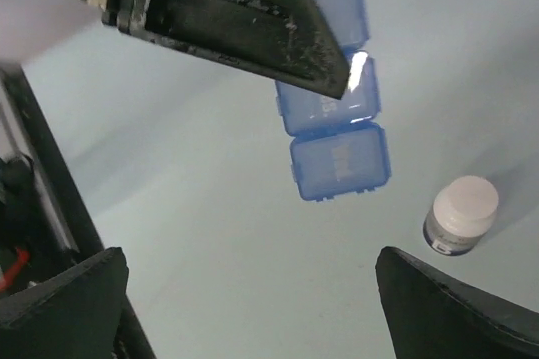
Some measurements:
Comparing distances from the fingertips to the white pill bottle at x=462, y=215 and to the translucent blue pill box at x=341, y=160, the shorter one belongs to the translucent blue pill box.
